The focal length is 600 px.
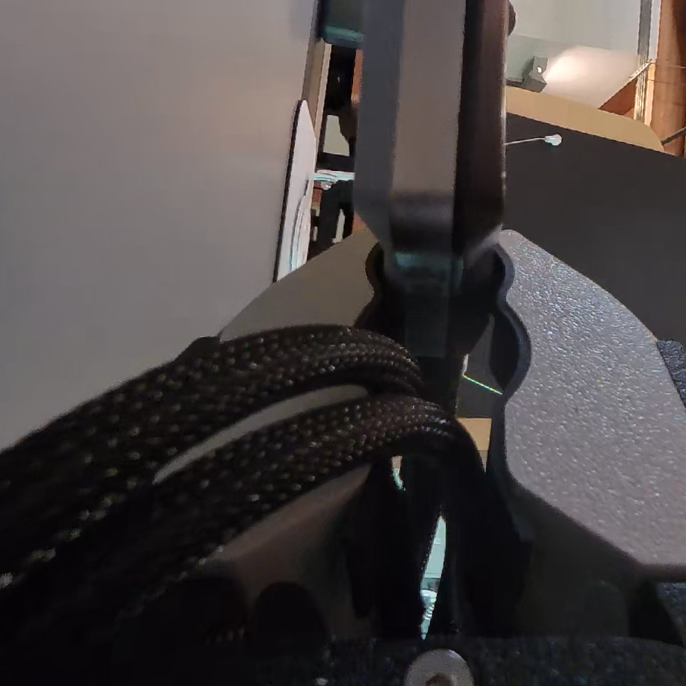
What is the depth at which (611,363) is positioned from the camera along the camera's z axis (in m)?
0.09

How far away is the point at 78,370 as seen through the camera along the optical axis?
0.17m

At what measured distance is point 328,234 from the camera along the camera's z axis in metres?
1.87

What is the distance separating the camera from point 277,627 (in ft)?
0.21

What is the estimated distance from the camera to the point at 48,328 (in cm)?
15.4

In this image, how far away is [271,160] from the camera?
1.328 feet

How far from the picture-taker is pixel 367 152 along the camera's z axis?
3.35 inches

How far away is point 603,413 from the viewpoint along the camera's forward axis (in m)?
0.08

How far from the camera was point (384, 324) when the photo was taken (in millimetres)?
107

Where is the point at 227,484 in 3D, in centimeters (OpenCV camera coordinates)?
(-1.1, 1.4, 7.0)
